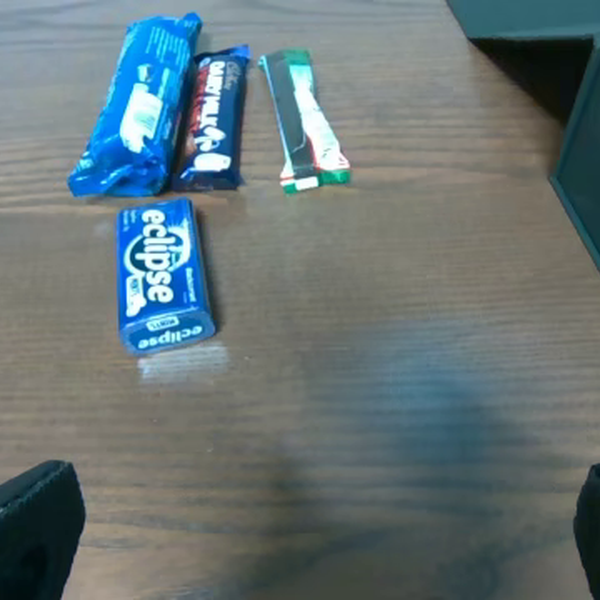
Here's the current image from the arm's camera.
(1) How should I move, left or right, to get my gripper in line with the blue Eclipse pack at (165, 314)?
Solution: Easy: left.
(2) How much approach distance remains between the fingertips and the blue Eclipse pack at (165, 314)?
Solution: Around 0.136 metres forward.
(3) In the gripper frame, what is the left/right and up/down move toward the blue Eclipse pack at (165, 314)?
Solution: Move the gripper 0.068 metres left and 0.036 metres down.
